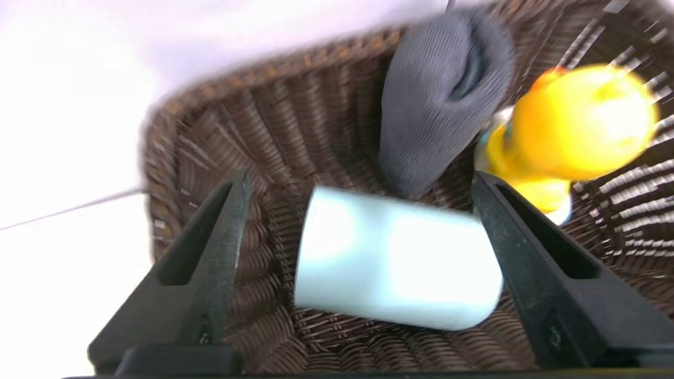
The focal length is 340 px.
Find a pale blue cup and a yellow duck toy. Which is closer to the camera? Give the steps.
Pale blue cup: pixel (398, 265), depth ~ 17.5 cm
Yellow duck toy: pixel (579, 130), depth ~ 14.8 cm
Compare the depths: 14.8 < 17.5
Closer: yellow duck toy
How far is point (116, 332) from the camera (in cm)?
6.6
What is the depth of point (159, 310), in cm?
7.1
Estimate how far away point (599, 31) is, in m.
0.210
